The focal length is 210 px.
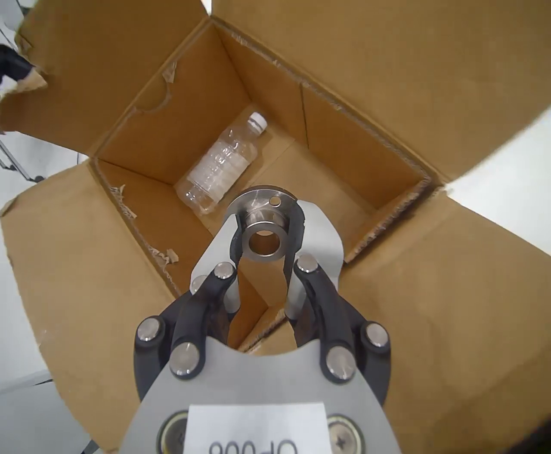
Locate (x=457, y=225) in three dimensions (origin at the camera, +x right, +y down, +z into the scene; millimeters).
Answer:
(129, 2, 131)

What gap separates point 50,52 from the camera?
155 millimetres

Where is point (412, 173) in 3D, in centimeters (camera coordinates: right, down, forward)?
(11.9, -4.0, 16.2)

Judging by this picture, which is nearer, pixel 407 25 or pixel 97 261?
pixel 407 25

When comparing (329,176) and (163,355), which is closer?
(163,355)

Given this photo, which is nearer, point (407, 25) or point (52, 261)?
point (407, 25)

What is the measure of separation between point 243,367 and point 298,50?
22.8cm

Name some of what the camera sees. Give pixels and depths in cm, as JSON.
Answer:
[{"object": "steel flanged collar", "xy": [280, 241], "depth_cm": 12.4}]

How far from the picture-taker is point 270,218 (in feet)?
0.394

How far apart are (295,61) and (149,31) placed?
150 millimetres

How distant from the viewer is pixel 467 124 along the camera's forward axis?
0.118 metres

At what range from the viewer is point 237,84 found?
1.024 feet

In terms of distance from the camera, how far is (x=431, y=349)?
4.58 inches

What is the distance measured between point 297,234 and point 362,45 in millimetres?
145

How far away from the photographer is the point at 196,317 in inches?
2.70

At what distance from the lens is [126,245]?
0.214 meters

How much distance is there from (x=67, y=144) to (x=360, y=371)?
1.076ft

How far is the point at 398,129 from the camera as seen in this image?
151mm
